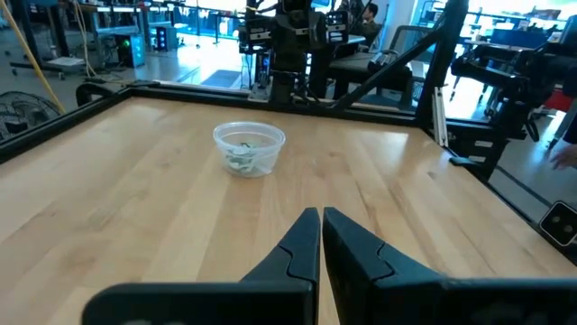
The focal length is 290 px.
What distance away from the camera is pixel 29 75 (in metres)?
3.404

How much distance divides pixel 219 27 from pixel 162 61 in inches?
38.30

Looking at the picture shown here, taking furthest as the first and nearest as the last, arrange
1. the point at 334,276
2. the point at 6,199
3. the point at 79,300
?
the point at 6,199
the point at 79,300
the point at 334,276

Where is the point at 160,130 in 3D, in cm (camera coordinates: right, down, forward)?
(-24.3, -6.5, 53.8)

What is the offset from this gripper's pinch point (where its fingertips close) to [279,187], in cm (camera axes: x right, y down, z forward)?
(-2.6, 1.1, 30.3)

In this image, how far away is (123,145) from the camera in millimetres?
471

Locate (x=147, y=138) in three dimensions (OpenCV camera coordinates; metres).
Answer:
(-0.248, -0.047, 0.501)

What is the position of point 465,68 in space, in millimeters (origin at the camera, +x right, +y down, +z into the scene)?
(534, -298, 885)

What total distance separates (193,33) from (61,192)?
4.637 metres

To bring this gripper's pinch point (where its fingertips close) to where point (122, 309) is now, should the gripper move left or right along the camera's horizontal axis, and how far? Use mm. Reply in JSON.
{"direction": "left", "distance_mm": 31}

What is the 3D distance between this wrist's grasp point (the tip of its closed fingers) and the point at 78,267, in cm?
25.3

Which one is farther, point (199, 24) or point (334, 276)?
point (199, 24)

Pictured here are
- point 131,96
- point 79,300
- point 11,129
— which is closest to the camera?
point 79,300

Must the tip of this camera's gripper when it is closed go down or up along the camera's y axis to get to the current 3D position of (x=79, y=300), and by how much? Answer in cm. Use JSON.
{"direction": "down", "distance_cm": 8.6}

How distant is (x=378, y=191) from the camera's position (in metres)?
0.433

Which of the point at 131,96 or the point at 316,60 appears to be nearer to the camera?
the point at 131,96

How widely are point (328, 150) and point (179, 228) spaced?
1.034ft

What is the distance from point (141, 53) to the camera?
3977 mm

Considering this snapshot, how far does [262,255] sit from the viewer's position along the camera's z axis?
0.293 meters

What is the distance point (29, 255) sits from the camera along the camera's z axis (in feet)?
0.850

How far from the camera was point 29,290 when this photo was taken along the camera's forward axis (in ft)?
0.753

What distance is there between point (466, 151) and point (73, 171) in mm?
852

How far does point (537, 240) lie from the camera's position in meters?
0.367

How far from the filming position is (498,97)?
769mm

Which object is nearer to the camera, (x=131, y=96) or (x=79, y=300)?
(x=79, y=300)

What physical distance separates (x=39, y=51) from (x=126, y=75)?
1.194 meters

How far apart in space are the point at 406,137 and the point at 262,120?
325 millimetres
